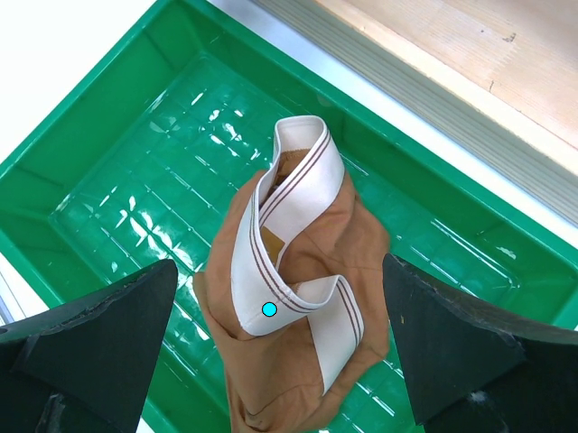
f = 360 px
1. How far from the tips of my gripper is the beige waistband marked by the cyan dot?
~4.5 centimetres.
